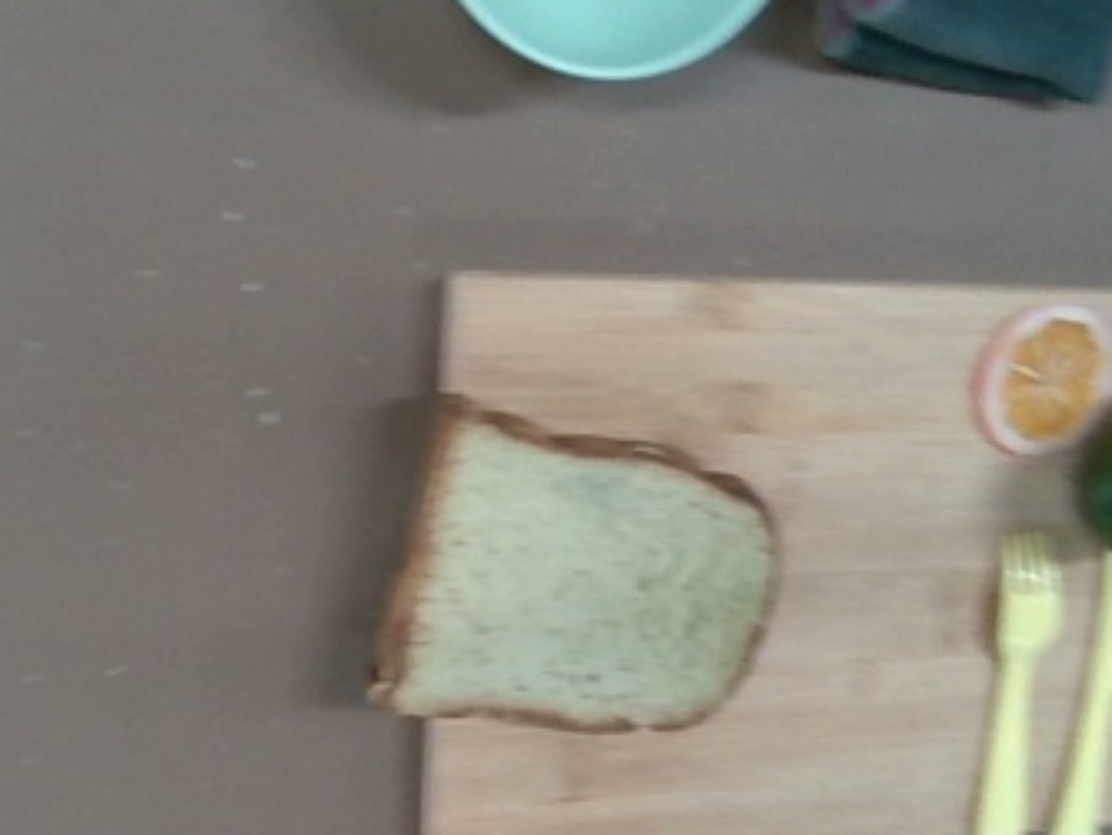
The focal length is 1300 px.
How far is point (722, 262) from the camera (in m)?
0.470
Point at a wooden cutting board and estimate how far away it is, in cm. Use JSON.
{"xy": [823, 389], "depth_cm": 47.9}
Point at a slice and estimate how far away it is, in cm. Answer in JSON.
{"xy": [586, 589], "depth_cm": 46.8}
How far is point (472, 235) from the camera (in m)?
0.447
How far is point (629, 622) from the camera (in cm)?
47.7
